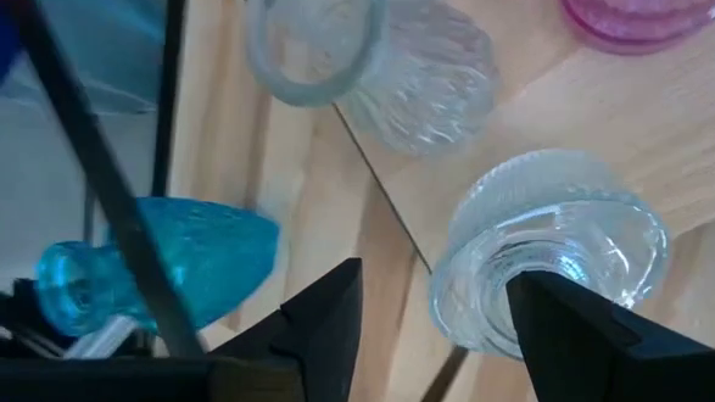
How far forward along the tool axis does the small blue vase sit relative to the gripper's fingertips, in millimeters? No need to be exact. Reply in plain English.
Answer:
Around 119 mm forward.
what sideways move puts the gripper in line with the small blue vase, in millimeters? No need to be exact. Reply in plain English.
Answer:
120 mm to the left, roughly.
